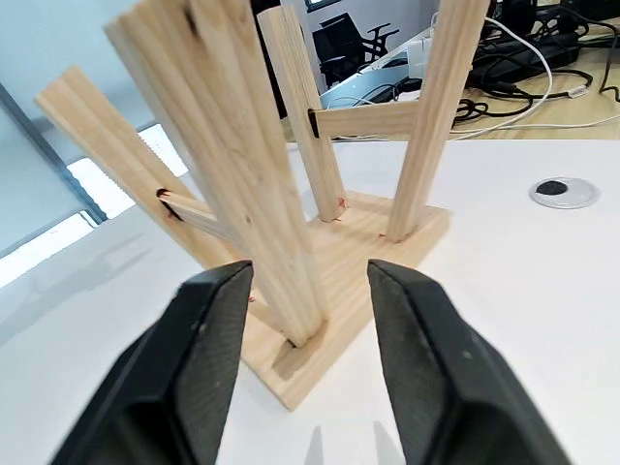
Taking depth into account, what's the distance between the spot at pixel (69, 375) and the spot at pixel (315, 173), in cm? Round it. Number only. 34
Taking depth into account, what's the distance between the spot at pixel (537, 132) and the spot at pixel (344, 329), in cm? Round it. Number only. 42
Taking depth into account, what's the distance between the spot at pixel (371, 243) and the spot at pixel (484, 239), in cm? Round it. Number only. 11
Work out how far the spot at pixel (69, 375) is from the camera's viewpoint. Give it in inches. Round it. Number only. 12
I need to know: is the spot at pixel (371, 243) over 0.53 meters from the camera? no
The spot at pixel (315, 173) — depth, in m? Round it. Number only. 0.32
